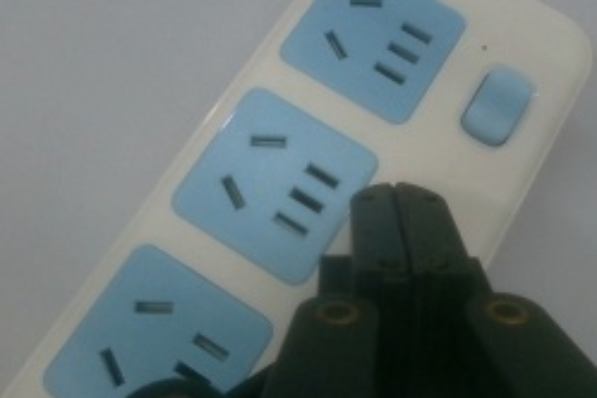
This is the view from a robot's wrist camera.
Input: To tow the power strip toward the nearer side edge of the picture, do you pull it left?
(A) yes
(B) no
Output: B
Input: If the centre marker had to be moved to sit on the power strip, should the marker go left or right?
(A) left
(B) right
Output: B
